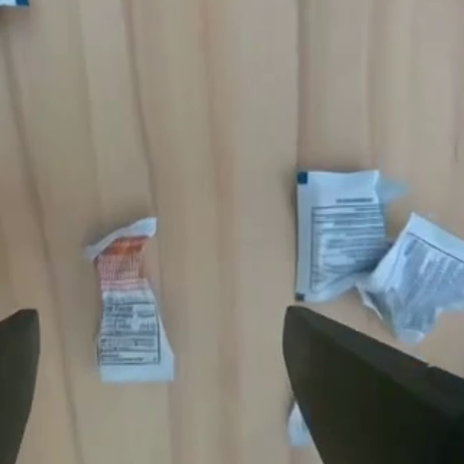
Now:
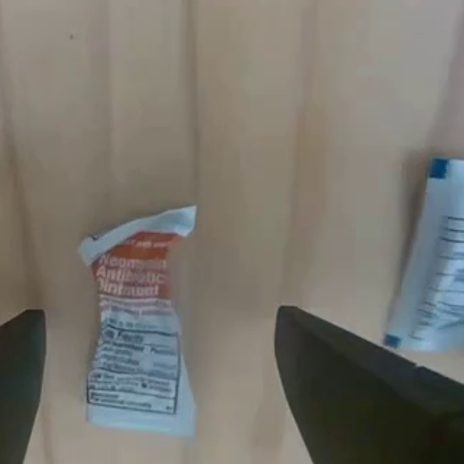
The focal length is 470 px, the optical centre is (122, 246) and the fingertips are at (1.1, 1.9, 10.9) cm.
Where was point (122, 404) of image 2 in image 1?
[122, 360]
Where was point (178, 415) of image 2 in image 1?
[162, 363]
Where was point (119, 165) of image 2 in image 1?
[104, 194]
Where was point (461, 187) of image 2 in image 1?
[317, 188]
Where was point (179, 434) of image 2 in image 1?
[165, 379]
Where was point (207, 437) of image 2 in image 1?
[184, 377]
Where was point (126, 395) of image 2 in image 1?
[124, 353]
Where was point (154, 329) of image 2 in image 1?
[139, 300]
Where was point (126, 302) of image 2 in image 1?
[118, 283]
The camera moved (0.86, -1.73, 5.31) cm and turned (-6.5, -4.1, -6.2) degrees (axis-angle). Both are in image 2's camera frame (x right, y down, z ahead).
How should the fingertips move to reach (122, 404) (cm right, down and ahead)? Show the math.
Same point in image 1: (122, 360)
Lens distortion: small
Corrected for the turn = (122, 360) rotated by (6.5, 4.1, 6.2) degrees = (146, 306)
Disparity in y = 306 - 404 = -98 px
Pixels from centre = 306 - 246 = 60 px
Depth = (focal length * move down - pixels from centre * move ahead) / disparity = (470 * (-1.73) - 60 * 5.31) / (-98) = (-813.1 - 318.6) / (-98) = -1131.7 / (-98) = 11.5 cm
Right of the camera = (x - centre x) * depth / focal length = (122 - 122) * 11.5 / 470 = 0.0 cm
Down from the camera = (y - centre y) * depth / focal length = (404 - 246) * 11.5 / 470 = 3.9 cm
Offset = (right, down, depth) - fingertips = (0.0, 3.9, 11.5) - (1.1, 1.9, 10.9) = (-1.1, 2.0, 0.6) cm
Between the fingers? no
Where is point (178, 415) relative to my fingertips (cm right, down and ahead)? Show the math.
Same point in image 1: (162, 363)
Lens distortion: small
Corrected for the turn = (162, 363) rotated by (6.5, 4.1, 6.2) degrees = (185, 314)
Disparity in y = 314 - 415 = -101 px
Pixels from centre = 314 - 246 = 68 px
Depth = (focal length * move down - pixels from centre * move ahead) / disparity = (470 * (-1.73) - 68 * 5.31) / (-101) = (-813.1 - 361.08) / (-101) = -1174.18 / (-101) = 11.6 cm
Right of the camera = (x - centre x) * depth / focal length = (178 - 122) * 11.6 / 470 = 1.4 cm
Down from the camera = (y - centre y) * depth / focal length = (415 - 246) * 11.6 / 470 = 4.2 cm
Offset = (right, down, depth) - fingertips = (1.4, 4.2, 11.6) - (1.1, 1.9, 10.9) = (0.3, 2.3, 0.7) cm
Between the fingers? no
